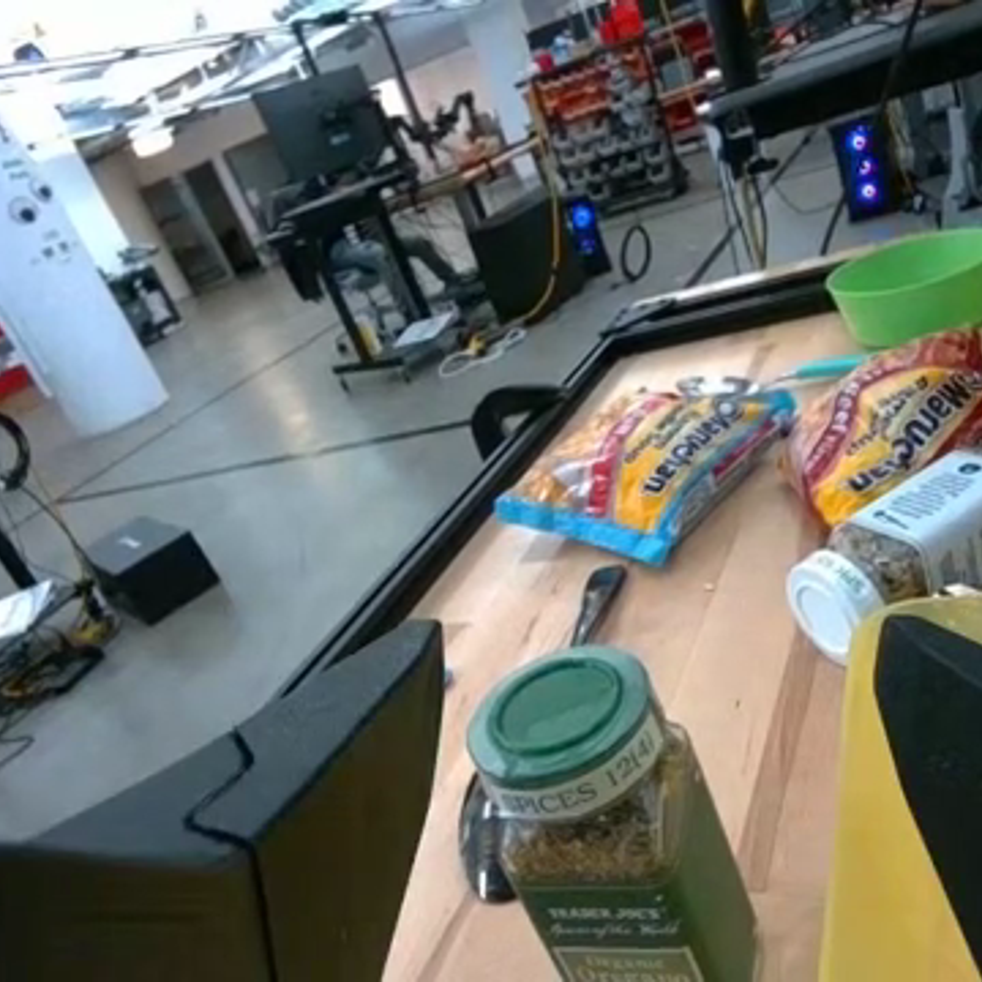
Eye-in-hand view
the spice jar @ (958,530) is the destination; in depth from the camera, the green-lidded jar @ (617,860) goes farther
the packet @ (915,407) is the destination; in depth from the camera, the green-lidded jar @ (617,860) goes farther
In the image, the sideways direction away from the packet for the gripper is left.
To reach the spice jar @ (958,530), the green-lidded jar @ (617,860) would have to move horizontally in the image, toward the right.
